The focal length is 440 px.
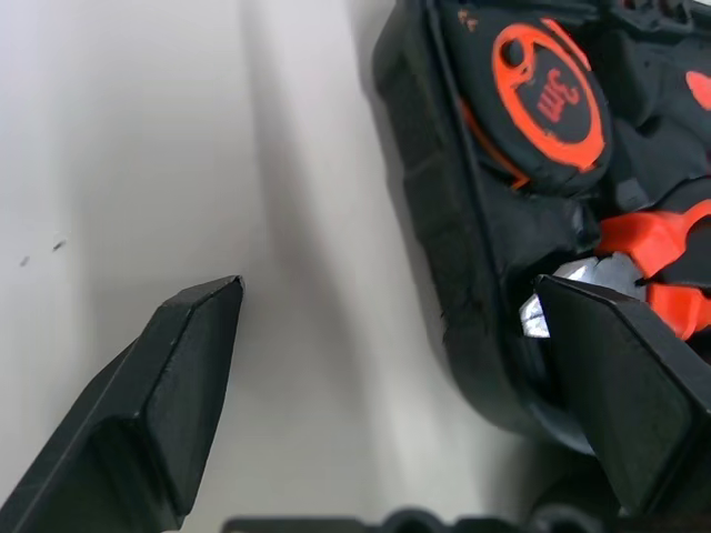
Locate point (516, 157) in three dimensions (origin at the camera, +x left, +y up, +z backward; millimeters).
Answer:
(-41, 28, -111)

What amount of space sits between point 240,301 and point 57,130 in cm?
5.4

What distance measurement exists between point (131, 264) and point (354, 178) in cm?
6.1

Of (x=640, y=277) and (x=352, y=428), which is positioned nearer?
(x=352, y=428)

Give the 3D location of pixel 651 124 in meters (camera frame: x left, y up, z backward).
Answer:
(-0.103, 0.050, -0.151)

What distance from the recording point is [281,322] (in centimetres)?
10.4

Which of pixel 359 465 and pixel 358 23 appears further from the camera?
pixel 358 23

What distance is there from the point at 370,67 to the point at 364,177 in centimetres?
3.7

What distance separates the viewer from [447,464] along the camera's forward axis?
114 mm

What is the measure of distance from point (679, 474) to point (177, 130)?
11.7cm

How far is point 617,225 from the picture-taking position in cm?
13.1

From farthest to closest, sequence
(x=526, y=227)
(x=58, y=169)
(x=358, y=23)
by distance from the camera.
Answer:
(x=358, y=23) → (x=526, y=227) → (x=58, y=169)

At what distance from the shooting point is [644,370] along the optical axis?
6.7 centimetres

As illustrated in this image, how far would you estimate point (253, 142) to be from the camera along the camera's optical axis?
0.11m

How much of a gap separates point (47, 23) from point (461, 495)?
151 mm

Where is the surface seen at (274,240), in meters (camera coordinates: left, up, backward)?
(0.020, 0.007, -0.107)

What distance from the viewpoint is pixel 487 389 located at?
0.11m

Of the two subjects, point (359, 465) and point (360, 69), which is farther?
point (360, 69)

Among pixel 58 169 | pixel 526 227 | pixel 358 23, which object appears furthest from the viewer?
pixel 358 23

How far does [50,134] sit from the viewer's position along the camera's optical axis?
3.67 inches

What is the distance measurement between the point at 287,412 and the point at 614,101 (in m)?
0.15

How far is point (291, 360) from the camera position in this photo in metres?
0.10

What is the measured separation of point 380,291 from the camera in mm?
117
